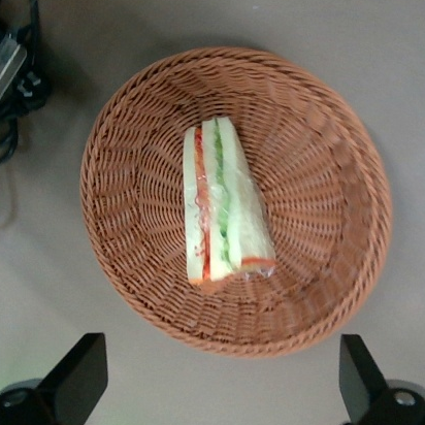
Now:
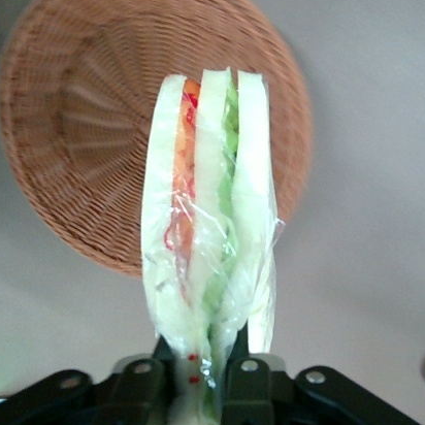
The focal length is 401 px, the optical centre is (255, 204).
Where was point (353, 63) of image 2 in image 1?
out of view
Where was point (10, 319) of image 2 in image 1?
[48, 342]
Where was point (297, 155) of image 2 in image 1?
[370, 264]
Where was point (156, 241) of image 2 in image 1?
moved
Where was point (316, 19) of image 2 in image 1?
[412, 127]
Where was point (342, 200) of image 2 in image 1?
[403, 305]
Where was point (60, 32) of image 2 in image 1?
[157, 99]
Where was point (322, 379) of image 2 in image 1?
on the gripper
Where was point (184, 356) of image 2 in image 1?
moved
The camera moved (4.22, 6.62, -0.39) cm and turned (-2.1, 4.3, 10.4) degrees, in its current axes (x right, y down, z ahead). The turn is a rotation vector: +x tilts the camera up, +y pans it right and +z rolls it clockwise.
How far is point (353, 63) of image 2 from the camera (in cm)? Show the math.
In image 1: out of view, so can't triangulate
Depth by eye ~ 37.5 cm
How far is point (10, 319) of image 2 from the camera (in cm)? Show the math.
In image 1: (48, 342)
Lens distortion: small
Without the rotation = (48, 342) rotated by (2.1, -4.3, -10.4) degrees = (40, 370)
Parallax in y = 370 - 319 = 51 px
Pixels from centre = 370 - 204 = 166 px
Depth = (focal length * move down - pixels from centre * move ahead) / parallax = (401 * 6.62 - 166 * (-0.39)) / 51 = (2654.62 - (-64.74)) / 51 = 2719.36 / 51 = 53.3 cm
